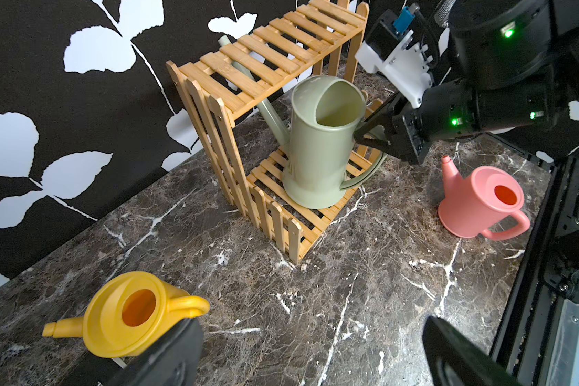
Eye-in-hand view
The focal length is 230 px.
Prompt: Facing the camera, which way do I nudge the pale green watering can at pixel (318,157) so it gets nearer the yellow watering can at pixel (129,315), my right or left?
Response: right

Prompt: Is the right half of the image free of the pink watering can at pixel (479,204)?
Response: no

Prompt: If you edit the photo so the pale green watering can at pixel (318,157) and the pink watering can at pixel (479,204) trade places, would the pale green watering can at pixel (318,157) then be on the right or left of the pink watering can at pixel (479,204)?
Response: right

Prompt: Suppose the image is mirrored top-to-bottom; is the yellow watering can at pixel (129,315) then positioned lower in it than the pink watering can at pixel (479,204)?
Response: no

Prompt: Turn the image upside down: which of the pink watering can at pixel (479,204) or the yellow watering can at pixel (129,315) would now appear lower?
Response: the pink watering can

